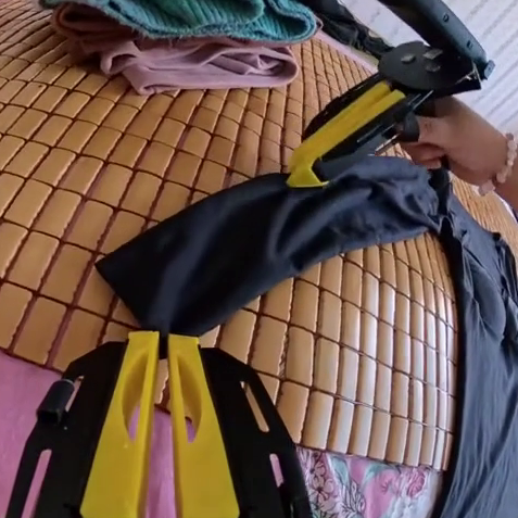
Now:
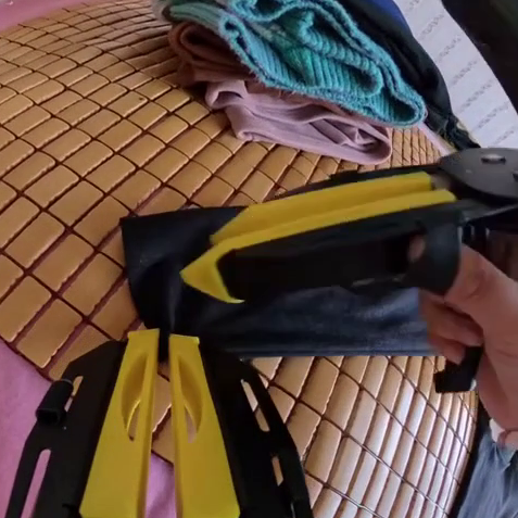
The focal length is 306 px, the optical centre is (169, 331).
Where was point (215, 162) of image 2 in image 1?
[123, 121]
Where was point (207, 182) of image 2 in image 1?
[120, 141]
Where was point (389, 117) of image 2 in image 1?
[282, 35]
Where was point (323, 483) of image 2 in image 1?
[309, 387]
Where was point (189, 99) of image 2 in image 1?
[85, 73]
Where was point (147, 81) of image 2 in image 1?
[42, 69]
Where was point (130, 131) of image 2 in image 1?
[37, 118]
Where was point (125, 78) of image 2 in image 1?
[21, 73]
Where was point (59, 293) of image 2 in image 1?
[5, 278]
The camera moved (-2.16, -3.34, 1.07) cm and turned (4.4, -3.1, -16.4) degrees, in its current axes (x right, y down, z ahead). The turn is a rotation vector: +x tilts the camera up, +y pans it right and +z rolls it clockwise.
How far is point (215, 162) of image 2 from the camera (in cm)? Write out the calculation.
Match in image 1: (123, 121)
Lens distortion: too large to triangulate
Depth ≈ 32.9 cm
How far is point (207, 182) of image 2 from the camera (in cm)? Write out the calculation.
Match in image 1: (120, 141)
Lens distortion: too large to triangulate
Depth ≈ 31.7 cm
